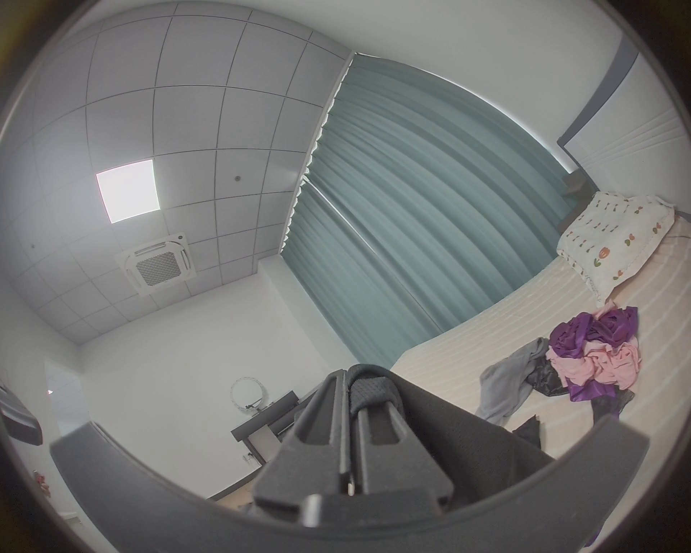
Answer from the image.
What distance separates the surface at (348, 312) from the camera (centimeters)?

265.1 cm

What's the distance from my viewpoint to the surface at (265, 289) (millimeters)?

3304 mm

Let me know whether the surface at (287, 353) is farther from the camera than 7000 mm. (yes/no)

No

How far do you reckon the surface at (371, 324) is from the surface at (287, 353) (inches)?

58.8 in

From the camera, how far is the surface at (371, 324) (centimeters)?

239.7 cm

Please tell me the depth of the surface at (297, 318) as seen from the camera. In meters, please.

2.945 m

